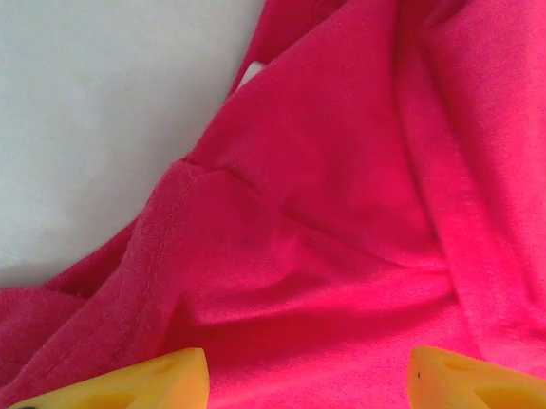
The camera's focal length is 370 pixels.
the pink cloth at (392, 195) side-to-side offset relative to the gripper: Right: 2.6 centimetres
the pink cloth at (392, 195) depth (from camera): 11.6 centimetres
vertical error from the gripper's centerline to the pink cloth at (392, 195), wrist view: Up: 3.1 centimetres
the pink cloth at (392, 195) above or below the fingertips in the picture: Above
